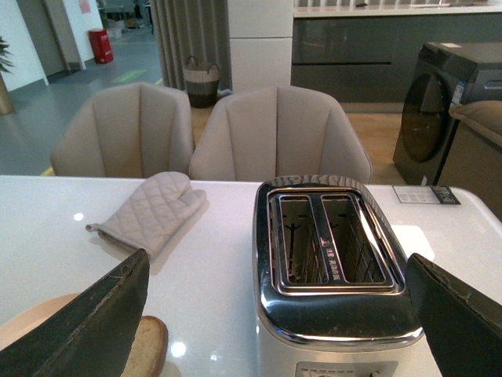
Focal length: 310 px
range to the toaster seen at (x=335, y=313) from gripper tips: 7.4 in.
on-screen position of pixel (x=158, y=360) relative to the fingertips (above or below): Below.
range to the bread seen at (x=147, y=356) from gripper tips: 13.2 in.
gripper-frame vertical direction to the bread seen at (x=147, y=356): Down.
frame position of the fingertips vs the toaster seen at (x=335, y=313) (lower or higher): Higher.
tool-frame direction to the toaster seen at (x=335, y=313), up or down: Down.
